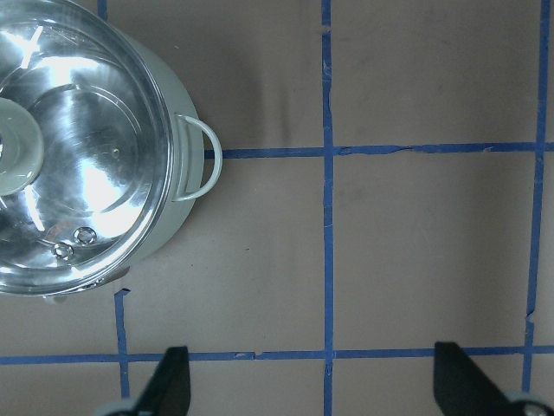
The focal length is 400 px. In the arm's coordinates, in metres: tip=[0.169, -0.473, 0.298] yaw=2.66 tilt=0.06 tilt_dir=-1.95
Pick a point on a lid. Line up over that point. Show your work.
Lid: at (85, 130)
Going straight down, the gripper lands at: (291, 244)
Offset right in the picture ≈ -0.210 m
Offset up in the picture ≈ 0.130 m
Picture right, in the arm's axes = (cos(yaw), sin(yaw)) = (cos(2.66), sin(2.66)) = (-0.886, 0.463)
Picture up, in the arm's axes = (-sin(yaw), cos(yaw)) = (-0.463, -0.886)
Move = offset right · picture right + offset up · picture up = -0.210 · (-0.886, 0.463) + 0.130 · (-0.463, -0.886) = (0.126, -0.212) m
New position = tip + move = (0.169, -0.473) + (0.126, -0.212) = (0.295, -0.685) m
Length of the move = √(0.126² + (-0.212)²) = 0.247 m
Lined up to begin with (within 0.02 m)? 0.247 ≥ 0.02, so no
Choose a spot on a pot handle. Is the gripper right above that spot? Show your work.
Pot handle: at (218, 153)
Going straight down, the gripper lands at: (291, 244)
Offset right in the picture ≈ -0.061 m
Offset up in the picture ≈ 0.096 m
Picture right, in the arm's axes = (cos(yaw), sin(yaw)) = (cos(2.66), sin(2.66)) = (-0.886, 0.463)
Picture up, in the arm's axes = (-sin(yaw), cos(yaw)) = (-0.463, -0.886)
Move = offset right · picture right + offset up · picture up = -0.061 · (-0.886, 0.463) + 0.096 · (-0.463, -0.886) = (0.010, -0.113) m
New position = tip + move = (0.169, -0.473) + (0.010, -0.113) = (0.179, -0.586) m
Length of the move = √(0.010² + (-0.113)²) = 0.113 m
Lined up (within 0.02 m)? 0.113 ≥ 0.02, so no
